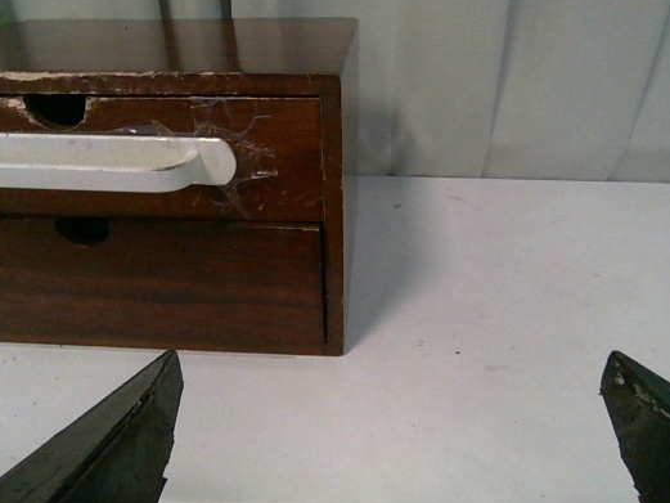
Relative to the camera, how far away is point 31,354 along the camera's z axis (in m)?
0.399

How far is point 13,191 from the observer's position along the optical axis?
1.086 ft

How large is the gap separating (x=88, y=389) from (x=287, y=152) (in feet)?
0.742

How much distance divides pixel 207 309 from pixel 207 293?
1.5 cm

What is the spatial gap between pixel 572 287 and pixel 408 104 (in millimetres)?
283

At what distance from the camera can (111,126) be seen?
1.006 ft

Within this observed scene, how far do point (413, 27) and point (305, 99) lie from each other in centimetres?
33.0

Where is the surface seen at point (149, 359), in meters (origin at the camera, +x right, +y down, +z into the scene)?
(-0.141, 0.082, 0.391)

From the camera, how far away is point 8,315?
393 millimetres

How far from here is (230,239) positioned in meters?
0.335

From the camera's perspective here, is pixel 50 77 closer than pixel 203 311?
Yes

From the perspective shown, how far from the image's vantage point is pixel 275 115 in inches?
11.55

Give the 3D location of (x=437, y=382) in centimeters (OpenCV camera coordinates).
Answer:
(7.4, 9.5, 36.9)

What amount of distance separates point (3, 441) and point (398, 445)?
0.256 meters

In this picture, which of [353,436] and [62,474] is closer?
[62,474]

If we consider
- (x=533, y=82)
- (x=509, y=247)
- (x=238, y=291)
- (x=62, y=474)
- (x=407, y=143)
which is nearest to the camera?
(x=62, y=474)

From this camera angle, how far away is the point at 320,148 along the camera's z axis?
11.85 inches

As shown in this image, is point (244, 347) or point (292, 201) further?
point (244, 347)

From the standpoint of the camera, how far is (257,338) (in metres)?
0.382

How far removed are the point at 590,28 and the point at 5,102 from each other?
0.549m

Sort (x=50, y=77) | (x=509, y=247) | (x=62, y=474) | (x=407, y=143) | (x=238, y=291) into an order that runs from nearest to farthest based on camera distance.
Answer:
(x=62, y=474) < (x=50, y=77) < (x=238, y=291) < (x=509, y=247) < (x=407, y=143)

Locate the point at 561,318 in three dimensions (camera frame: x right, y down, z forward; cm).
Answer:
(19.2, 5.7, 43.0)

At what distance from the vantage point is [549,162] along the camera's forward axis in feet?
2.079
